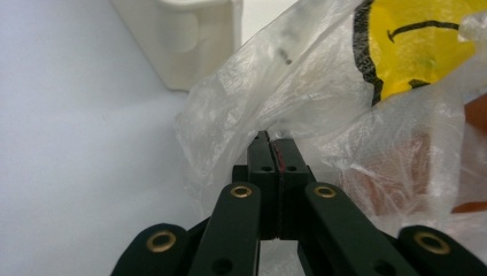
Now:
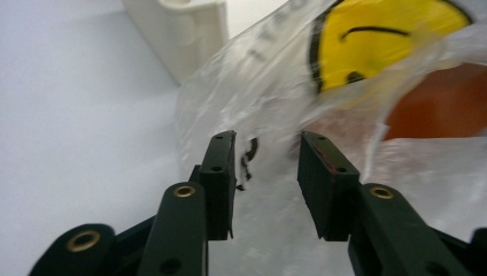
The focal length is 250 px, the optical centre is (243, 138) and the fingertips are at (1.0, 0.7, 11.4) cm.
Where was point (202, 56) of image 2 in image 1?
[204, 60]
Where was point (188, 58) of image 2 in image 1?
[186, 60]
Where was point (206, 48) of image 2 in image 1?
[209, 52]
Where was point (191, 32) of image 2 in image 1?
[193, 34]
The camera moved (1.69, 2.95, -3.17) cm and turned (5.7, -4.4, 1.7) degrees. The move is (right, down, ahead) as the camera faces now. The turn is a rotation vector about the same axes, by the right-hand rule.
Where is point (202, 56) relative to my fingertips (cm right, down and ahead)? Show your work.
Match in image 1: (204, 60)
Lens distortion: small
Corrected for the turn = (204, 60) rotated by (-5.7, 4.4, -1.7) degrees = (222, 88)
Parallax in y = 88 - 56 = 32 px
Pixels from centre = 88 - 138 = -50 px
Depth = (focal length × move down - pixels from centre × move ahead) / parallax = (250 × 2.95 - (-50) × (-3.17)) / 32 = (737.5 - 158.5) / 32 = 579 / 32 = 18.1 cm
Right of the camera = (x - centre x) × depth / focal length = (202 - 243) × 18.1 / 250 = -3.0 cm
Down from the camera = (y - centre y) × depth / focal length = (56 - 138) × 18.1 / 250 = -5.9 cm
From the fingertips = (right, down, depth) - fingertips = (-3.0, -5.9, 18.1) - (1.0, 0.7, 11.4) = (-4.0, -6.6, 6.7) cm
Would the fingertips close on that exact spot? no
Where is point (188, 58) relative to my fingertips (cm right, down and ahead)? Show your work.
Match in image 1: (186, 60)
Lens distortion: small
Corrected for the turn = (186, 60) rotated by (-5.7, 4.4, -1.7) degrees = (205, 89)
Parallax in y = 89 - 58 = 31 px
Pixels from centre = 89 - 138 = -49 px
Depth = (focal length × move down - pixels from centre × move ahead) / parallax = (250 × 2.95 - (-49) × (-3.17)) / 31 = (737.5 - 155.33) / 31 = 582.17 / 31 = 18.8 cm
Right of the camera = (x - centre x) × depth / focal length = (188 - 243) × 18.8 / 250 = -4.1 cm
Down from the camera = (y - centre y) × depth / focal length = (58 - 138) × 18.8 / 250 = -6.0 cm
From the fingertips = (right, down, depth) - fingertips = (-4.1, -6.0, 18.8) - (1.0, 0.7, 11.4) = (-5.1, -6.7, 7.4) cm
Would the fingertips close on that exact spot? no
